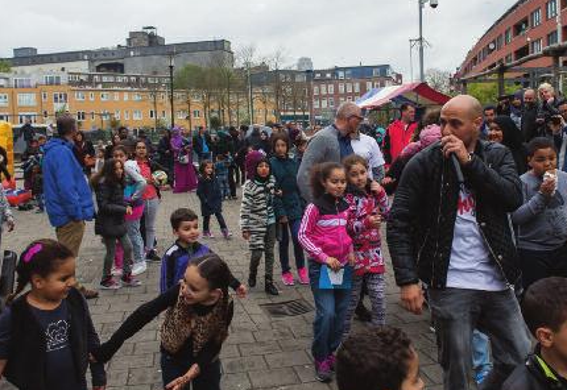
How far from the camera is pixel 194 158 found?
20789 millimetres

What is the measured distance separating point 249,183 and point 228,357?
2.59 metres

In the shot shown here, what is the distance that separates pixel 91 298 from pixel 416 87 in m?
9.66

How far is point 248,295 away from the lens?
23.6 feet

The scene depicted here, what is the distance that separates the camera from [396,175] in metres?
6.26

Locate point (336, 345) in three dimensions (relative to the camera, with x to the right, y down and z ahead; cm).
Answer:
(41, 115, 485)

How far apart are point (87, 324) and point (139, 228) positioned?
5359 millimetres

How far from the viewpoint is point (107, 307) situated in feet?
23.0

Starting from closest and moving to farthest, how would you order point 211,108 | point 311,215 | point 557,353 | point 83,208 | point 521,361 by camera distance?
point 557,353, point 521,361, point 311,215, point 83,208, point 211,108

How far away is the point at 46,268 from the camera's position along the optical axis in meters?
3.04

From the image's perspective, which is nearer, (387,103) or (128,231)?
(128,231)

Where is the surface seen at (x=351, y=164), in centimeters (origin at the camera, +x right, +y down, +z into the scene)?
(54, -25, 497)

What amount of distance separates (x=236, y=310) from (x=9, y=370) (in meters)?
3.67

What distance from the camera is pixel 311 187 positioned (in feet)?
16.2

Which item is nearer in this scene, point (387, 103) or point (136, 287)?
point (136, 287)

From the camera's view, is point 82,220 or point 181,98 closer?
point 82,220

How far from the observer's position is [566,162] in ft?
27.1

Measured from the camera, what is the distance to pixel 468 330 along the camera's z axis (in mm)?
3277

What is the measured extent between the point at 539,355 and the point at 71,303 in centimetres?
221

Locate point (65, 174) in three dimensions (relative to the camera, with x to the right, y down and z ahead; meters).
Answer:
(-2.33, -0.22, 6.86)

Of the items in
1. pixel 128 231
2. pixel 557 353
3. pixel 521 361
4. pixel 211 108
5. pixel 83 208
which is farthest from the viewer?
pixel 211 108

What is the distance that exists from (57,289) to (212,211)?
25.9 feet

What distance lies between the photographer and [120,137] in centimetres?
1645
